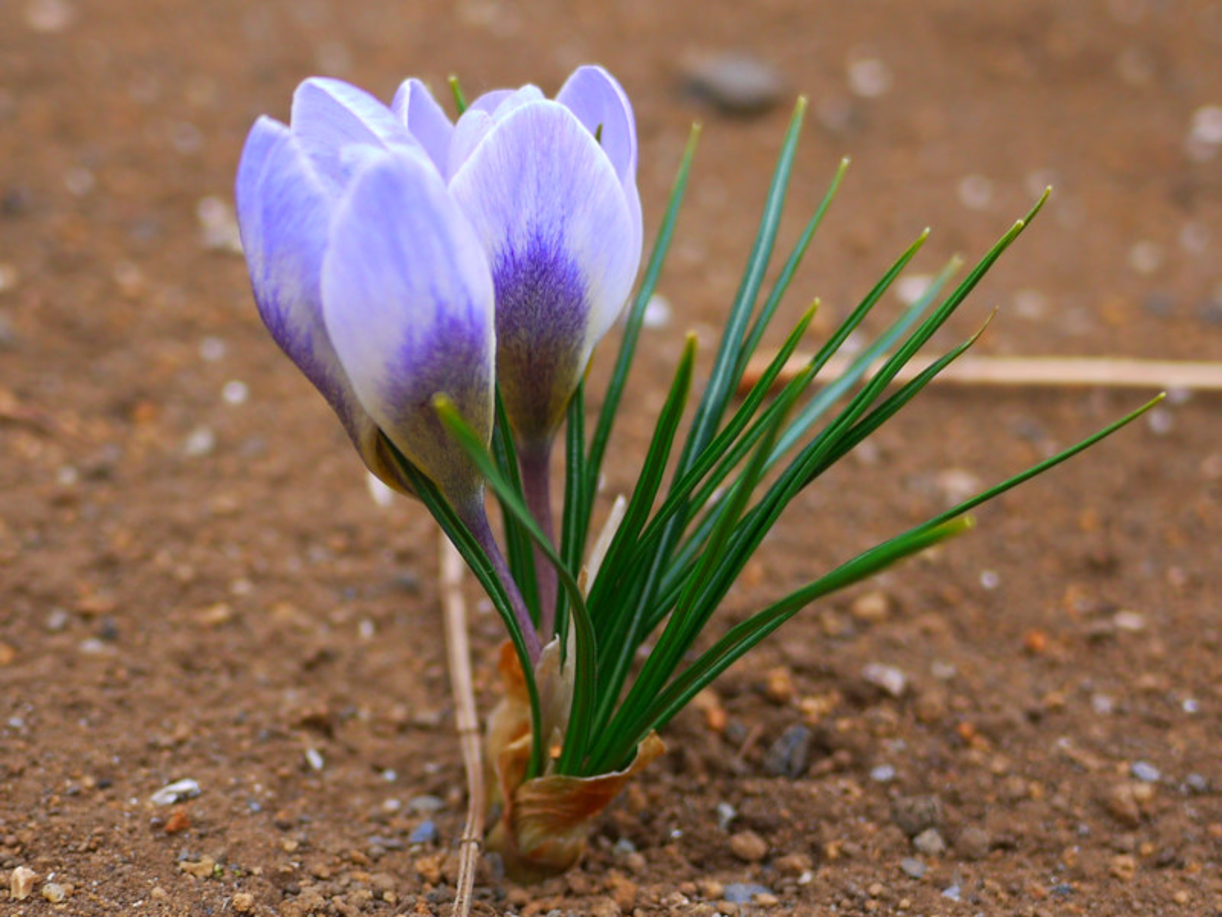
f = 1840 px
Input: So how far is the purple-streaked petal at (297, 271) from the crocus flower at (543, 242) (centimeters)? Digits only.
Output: 2.4
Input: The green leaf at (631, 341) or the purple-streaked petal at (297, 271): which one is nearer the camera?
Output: purple-streaked petal
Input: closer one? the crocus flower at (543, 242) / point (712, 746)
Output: crocus flower at (543, 242)
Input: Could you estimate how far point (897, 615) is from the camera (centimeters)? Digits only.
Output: 27.2
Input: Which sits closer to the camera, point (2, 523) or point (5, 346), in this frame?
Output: point (2, 523)
